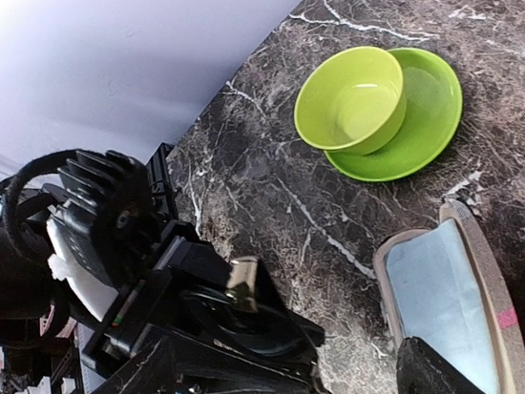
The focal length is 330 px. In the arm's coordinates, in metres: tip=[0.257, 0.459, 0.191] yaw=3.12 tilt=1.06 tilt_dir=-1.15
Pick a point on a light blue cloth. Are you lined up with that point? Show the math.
Light blue cloth: pixel (439, 303)
Spot straight below the gripper: (427, 340)
Offset right in the picture ≈ 0.015 m
Offset up in the picture ≈ 0.026 m
Picture right, in the arm's axes = (cos(yaw), sin(yaw)) = (cos(3.12), sin(3.12)) = (-1.000, 0.022)
Picture up, in the arm's axes = (-sin(yaw), cos(yaw)) = (-0.022, -1.000)
Move = offset right × picture right + offset up × picture up = 0.015 × (-1.000, 0.022) + 0.026 × (-0.022, -1.000) = (-0.016, -0.026) m
New position = tip + move = (0.257, 0.459) + (-0.016, -0.026) = (0.241, 0.433) m
Distance to move = √((-0.016)² + (-0.026)²) = 0.031 m
Lined up (within 0.02 m)? 0.031 ≥ 0.02, so no
